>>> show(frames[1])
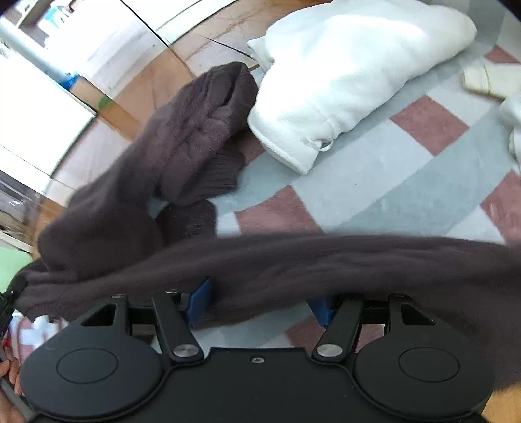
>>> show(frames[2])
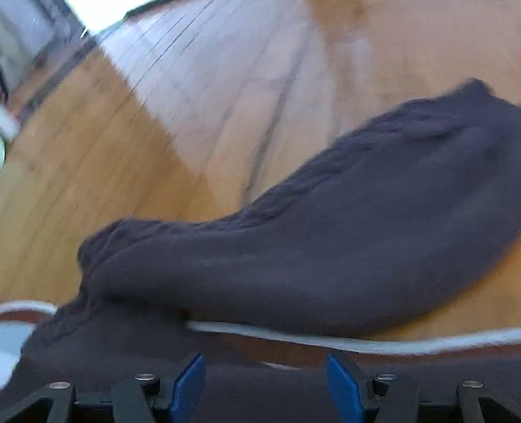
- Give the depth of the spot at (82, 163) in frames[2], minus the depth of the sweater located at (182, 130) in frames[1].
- 11.0 inches.
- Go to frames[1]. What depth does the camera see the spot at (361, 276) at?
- ~4.1 inches.
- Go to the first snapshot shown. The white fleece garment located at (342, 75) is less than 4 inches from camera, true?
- No.
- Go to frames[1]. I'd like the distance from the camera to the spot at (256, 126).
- ~8.3 inches.
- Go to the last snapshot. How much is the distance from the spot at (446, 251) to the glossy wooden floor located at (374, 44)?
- ~11.7 inches.
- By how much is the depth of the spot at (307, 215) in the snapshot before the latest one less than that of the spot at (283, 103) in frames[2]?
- 7.1 inches.
